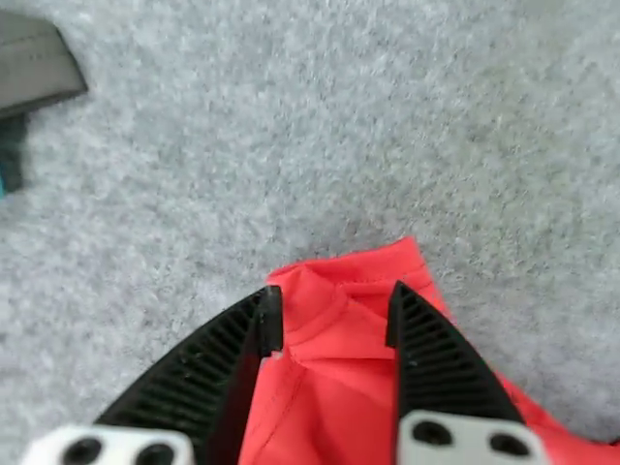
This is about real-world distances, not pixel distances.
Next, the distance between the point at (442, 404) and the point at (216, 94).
about 11.7 cm

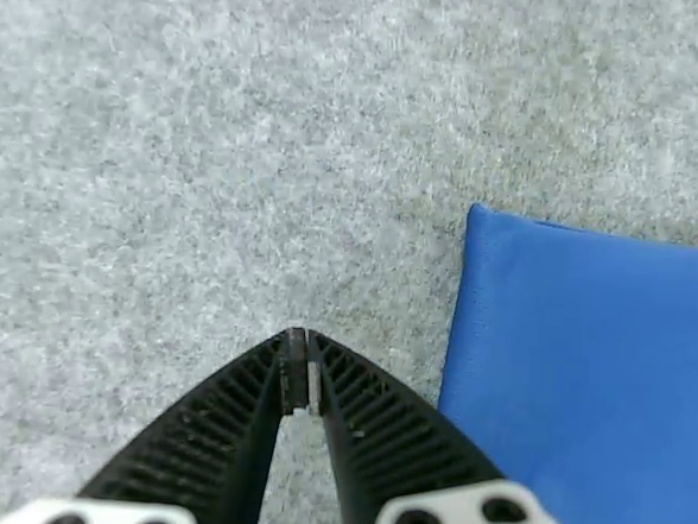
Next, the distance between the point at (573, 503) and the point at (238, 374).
about 11.4 cm

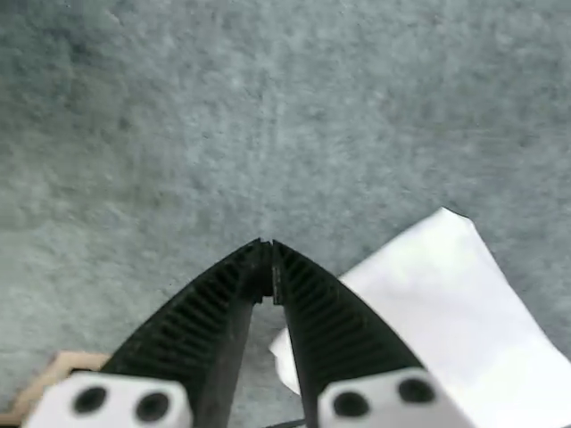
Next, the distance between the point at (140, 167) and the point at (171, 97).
about 4.2 cm

